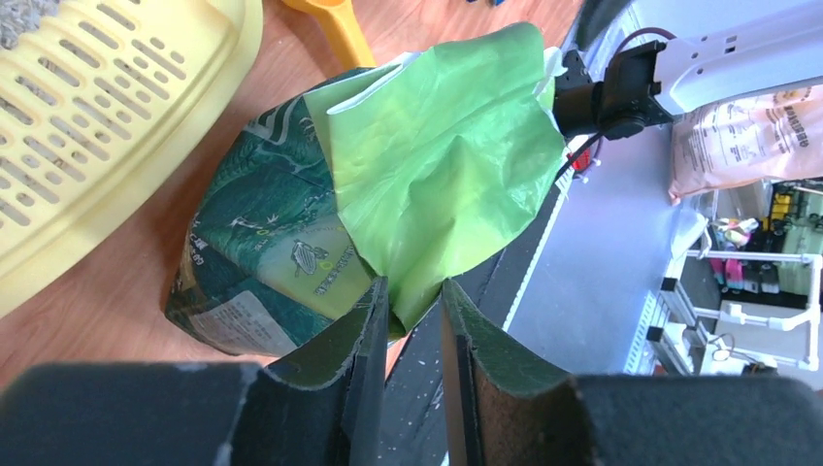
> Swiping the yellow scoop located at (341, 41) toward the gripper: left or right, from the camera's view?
right
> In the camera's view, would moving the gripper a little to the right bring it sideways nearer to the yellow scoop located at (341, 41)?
no
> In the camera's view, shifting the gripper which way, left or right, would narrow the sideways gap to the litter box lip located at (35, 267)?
left
